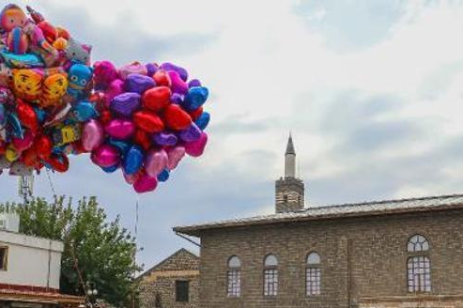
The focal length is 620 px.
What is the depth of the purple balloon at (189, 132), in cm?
644.1
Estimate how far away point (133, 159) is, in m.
6.262
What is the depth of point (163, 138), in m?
6.266
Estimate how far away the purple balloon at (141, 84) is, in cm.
618.0
